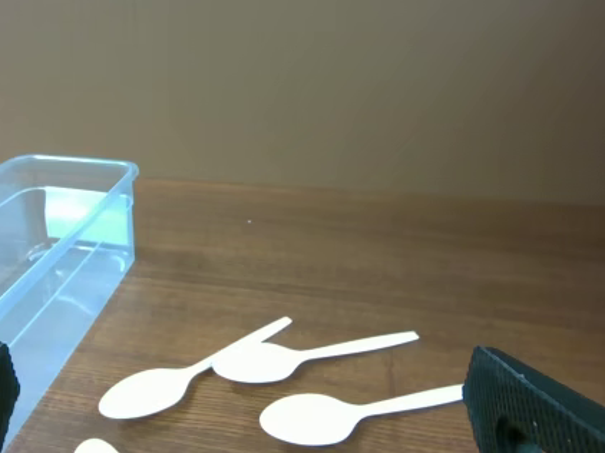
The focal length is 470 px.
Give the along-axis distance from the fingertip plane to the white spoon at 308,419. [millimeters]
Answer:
About 137 millimeters along the axis.
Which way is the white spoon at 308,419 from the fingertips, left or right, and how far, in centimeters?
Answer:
Estimate: 4.3 centimeters to the right.
